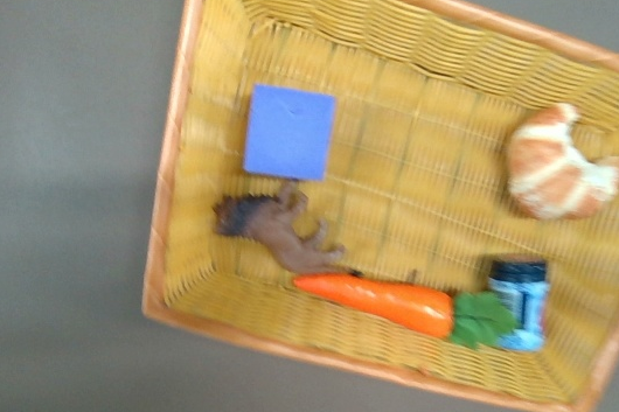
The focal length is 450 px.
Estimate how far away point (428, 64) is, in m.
0.368
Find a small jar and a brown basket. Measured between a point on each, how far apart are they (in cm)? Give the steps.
Small jar: pixel (519, 283), depth ≈ 38.3 cm
Brown basket: pixel (433, 76), depth ≈ 38.0 cm
Offset across the image ≈ 18.9 cm
Depth offset = 38.3 − 38.0 = 0.3 cm
Total distance = √(offset across the image² + depth offset²) = √(18.9² + 0.3²) = 18.9 cm
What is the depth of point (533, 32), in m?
0.316
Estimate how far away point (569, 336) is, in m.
0.411
